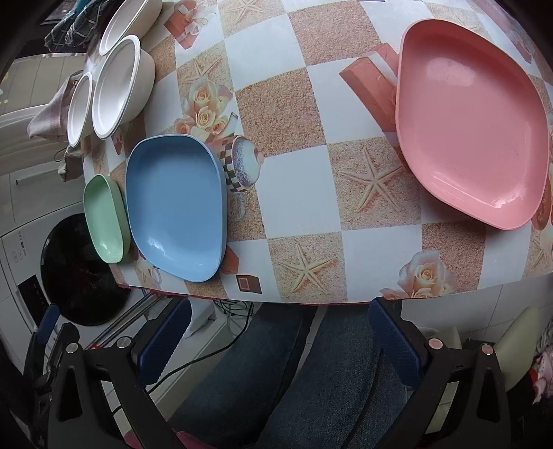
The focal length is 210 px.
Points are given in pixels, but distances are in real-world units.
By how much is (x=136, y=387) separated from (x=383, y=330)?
10.3 cm

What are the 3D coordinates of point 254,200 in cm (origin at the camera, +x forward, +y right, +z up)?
(17.4, -2.0, 2.9)

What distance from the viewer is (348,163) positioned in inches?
5.39

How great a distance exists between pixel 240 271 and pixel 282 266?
4.6cm

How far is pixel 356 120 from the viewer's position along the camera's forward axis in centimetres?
12.4

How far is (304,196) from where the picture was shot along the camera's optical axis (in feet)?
0.517

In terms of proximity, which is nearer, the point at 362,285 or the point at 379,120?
the point at 379,120

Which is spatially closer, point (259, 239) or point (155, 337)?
point (155, 337)

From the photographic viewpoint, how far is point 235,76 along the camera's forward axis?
0.464ft

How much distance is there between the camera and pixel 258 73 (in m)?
0.134

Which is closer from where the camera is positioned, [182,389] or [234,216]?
[234,216]

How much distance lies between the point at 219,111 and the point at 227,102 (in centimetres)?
1.1

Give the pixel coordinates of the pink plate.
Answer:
(470, 121)

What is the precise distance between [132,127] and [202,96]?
0.125m

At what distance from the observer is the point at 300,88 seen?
129mm

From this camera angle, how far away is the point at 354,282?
0.165 meters

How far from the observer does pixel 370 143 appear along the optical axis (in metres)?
0.126

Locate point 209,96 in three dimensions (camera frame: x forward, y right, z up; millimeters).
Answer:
(155, -61, 124)
